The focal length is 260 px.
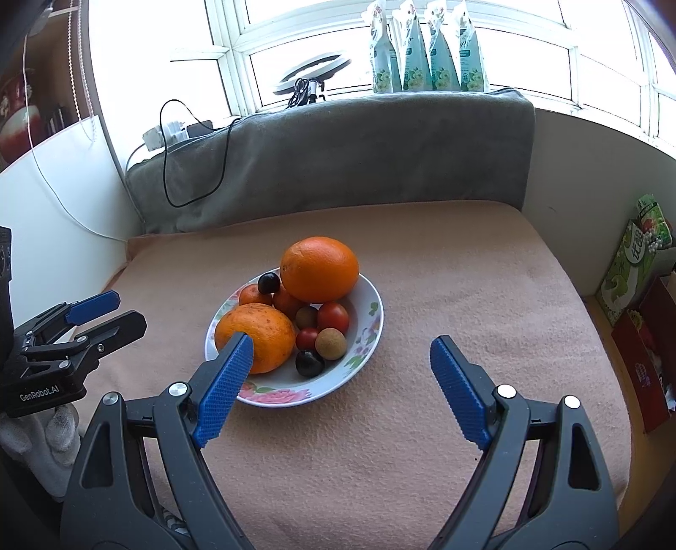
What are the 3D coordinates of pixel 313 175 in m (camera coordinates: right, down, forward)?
(-0.041, -0.144, 0.392)

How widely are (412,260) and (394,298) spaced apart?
0.222 ft

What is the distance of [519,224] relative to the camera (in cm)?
32.8

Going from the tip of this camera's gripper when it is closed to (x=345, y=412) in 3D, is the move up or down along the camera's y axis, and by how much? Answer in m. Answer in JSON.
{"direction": "down", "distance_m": 0.080}

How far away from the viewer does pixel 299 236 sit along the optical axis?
0.41 meters

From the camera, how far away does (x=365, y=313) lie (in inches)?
9.52

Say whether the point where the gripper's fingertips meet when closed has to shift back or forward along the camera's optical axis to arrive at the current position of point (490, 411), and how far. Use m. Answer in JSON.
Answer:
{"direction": "back", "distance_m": 0.069}

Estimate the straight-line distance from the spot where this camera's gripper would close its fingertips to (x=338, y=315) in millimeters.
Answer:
109

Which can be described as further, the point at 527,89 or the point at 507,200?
the point at 527,89

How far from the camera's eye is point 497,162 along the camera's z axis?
330mm

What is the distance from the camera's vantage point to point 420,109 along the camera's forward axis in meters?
0.31

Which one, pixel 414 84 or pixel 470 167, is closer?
pixel 470 167

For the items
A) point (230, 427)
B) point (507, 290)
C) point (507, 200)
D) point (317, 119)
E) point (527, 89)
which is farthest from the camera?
point (527, 89)

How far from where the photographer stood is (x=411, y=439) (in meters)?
0.16

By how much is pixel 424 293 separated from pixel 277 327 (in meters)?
0.16

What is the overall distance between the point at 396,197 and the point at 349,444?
0.36 meters

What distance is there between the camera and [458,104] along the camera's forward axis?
0.29m

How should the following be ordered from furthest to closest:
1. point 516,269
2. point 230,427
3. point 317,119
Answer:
point 317,119
point 516,269
point 230,427

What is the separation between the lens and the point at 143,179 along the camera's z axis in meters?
0.44

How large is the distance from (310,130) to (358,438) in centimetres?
38.1

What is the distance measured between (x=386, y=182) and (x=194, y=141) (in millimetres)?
350

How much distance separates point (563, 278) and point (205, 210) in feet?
1.97

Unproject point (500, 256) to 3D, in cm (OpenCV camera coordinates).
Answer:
(20.8, -1.4, 29.1)

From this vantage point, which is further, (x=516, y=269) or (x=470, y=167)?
(x=470, y=167)

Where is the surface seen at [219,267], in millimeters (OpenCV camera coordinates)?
(-196, 0, 396)

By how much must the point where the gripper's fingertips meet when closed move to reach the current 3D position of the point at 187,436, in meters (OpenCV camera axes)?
(-0.042, 0.009, -0.079)

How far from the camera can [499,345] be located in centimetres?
20.0
